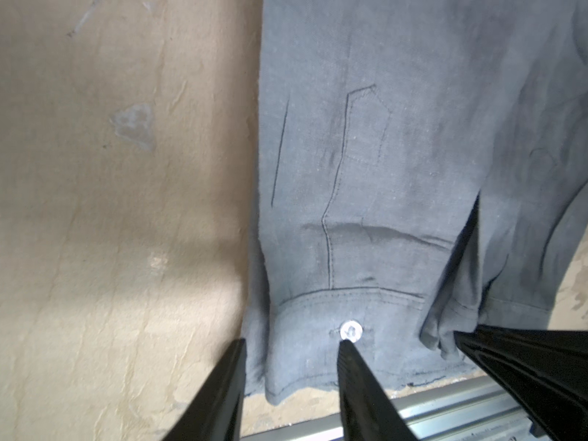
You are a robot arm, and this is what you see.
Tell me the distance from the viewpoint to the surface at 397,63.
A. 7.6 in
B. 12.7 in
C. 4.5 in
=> C
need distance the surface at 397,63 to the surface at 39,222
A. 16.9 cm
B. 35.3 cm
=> A
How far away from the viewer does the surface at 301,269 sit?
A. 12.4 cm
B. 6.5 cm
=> A
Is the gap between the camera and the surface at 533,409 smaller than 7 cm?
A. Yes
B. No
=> B
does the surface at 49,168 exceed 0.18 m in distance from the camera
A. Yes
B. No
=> B
